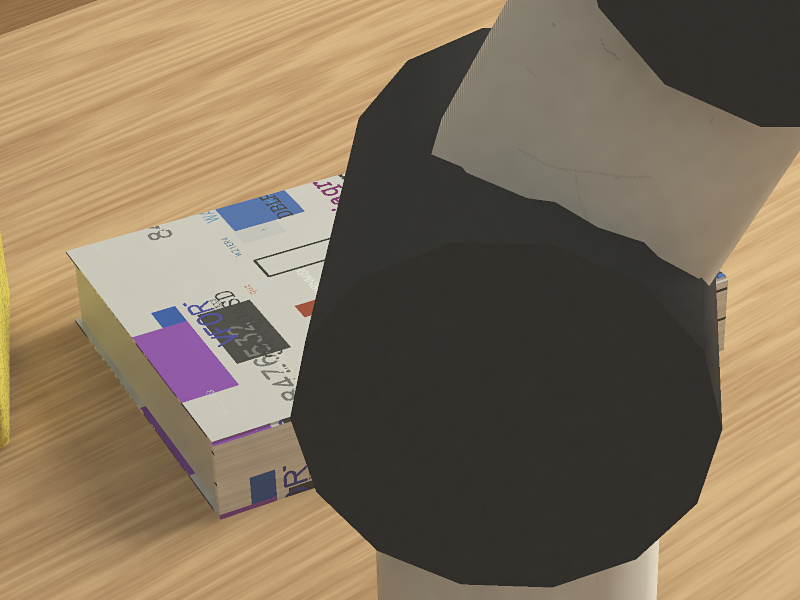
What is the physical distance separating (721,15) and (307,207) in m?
0.404

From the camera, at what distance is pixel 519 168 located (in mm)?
393

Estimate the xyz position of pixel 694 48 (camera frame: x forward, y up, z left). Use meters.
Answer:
(0.356, 0.041, -0.048)

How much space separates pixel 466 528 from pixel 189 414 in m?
0.246

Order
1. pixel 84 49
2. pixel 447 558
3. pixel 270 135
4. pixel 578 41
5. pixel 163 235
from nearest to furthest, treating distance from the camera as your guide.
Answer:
pixel 578 41 → pixel 447 558 → pixel 163 235 → pixel 270 135 → pixel 84 49

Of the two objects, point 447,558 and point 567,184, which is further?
point 447,558

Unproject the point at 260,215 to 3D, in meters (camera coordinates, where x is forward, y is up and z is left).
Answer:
(0.744, 0.029, 0.048)

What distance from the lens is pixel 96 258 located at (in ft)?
2.374

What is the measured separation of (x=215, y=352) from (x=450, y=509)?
27.1 cm

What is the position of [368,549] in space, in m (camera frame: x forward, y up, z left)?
(0.637, -0.073, 0.009)

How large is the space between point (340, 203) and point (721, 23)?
0.107 m

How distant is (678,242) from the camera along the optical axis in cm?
39.5

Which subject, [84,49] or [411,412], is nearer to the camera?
[411,412]

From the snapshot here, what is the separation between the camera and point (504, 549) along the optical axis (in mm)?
417

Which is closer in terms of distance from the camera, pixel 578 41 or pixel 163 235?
pixel 578 41

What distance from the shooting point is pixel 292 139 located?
84.8cm

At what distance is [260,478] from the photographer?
650mm

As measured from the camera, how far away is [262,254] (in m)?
0.723

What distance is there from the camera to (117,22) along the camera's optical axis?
3.087 ft

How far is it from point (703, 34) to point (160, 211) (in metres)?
0.470

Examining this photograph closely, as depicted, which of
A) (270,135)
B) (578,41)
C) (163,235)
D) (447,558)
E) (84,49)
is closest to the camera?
(578,41)

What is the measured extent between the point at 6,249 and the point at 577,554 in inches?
16.28

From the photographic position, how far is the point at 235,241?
0.730m
